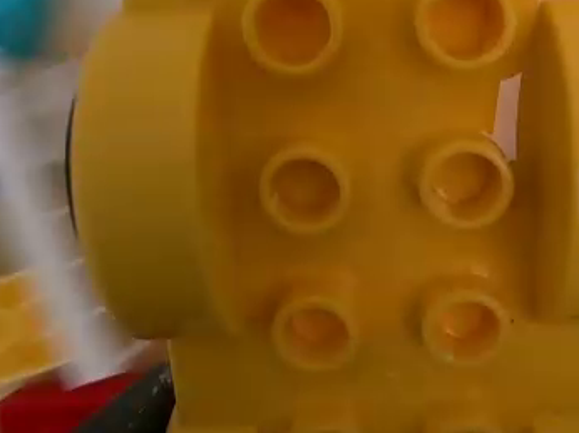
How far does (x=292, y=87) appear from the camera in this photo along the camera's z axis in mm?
69

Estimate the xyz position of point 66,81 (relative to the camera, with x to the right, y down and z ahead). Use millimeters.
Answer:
(-72, -45, 224)

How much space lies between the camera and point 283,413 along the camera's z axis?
0.261 feet

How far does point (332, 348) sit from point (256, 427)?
1.5 centimetres

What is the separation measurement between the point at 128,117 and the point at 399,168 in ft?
0.091

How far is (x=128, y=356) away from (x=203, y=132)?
0.162 metres

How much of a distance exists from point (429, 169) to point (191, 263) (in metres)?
0.025

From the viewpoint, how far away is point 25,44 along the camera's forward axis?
8.72 inches

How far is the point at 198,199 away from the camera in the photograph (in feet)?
0.207

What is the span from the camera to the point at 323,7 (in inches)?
2.50

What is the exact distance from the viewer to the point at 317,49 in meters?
0.066

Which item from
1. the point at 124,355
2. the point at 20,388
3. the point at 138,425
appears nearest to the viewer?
the point at 138,425

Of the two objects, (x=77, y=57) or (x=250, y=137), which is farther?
(x=77, y=57)

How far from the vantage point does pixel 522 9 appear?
6.4 cm

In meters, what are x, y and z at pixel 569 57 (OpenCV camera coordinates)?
(0.027, -0.015, 0.058)

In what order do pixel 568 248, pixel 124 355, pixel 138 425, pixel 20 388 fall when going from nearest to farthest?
1. pixel 568 248
2. pixel 138 425
3. pixel 124 355
4. pixel 20 388

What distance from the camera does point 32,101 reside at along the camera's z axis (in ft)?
0.709

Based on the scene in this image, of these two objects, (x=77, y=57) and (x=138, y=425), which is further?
(x=77, y=57)

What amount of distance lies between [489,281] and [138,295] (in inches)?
1.45

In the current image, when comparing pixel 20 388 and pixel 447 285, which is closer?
pixel 447 285

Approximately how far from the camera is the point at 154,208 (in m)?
0.063

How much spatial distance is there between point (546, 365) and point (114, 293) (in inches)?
1.88

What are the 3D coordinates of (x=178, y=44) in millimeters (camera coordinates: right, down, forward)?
(-11, -17, 65)
